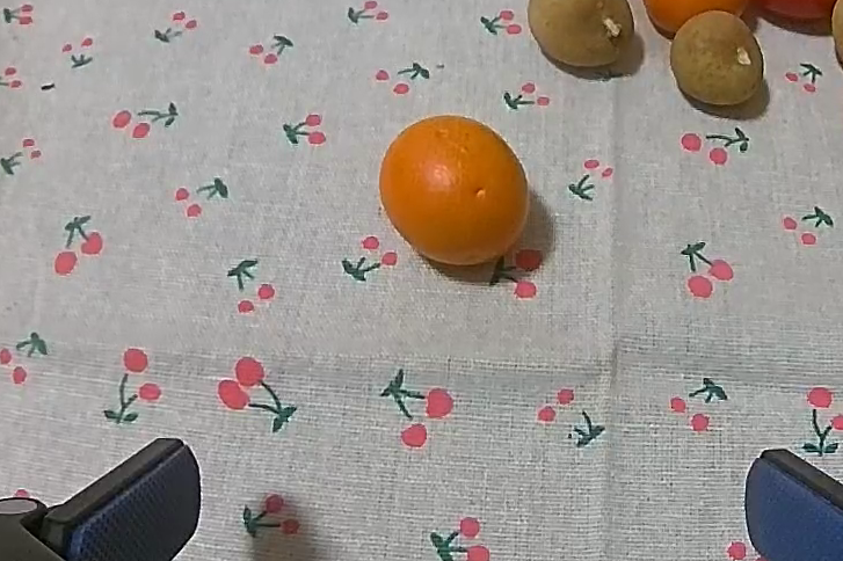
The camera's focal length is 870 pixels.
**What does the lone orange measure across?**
About 0.032 meters, judging by the image.

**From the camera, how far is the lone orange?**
About 0.189 meters from the camera.

